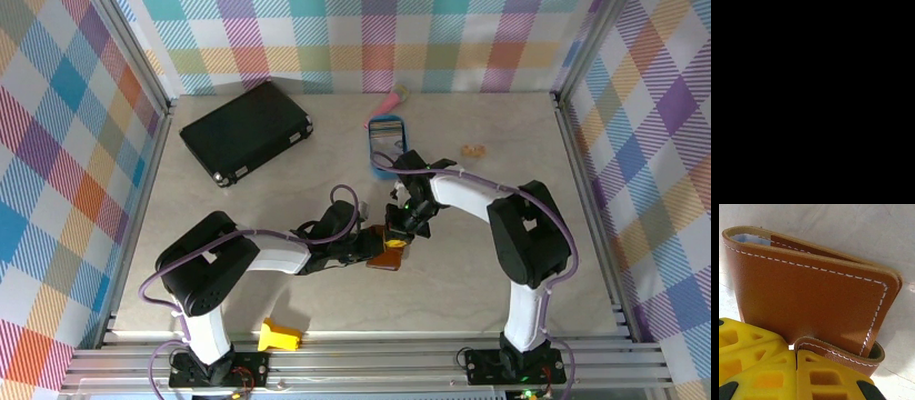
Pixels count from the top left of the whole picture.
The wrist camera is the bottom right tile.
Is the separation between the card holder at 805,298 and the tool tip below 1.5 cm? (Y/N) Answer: N.
